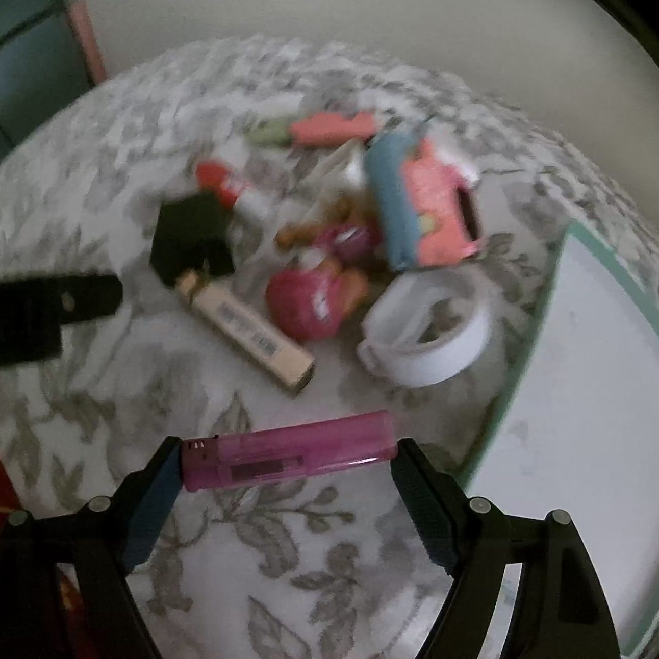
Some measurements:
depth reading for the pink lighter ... 11cm
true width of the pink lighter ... 2cm
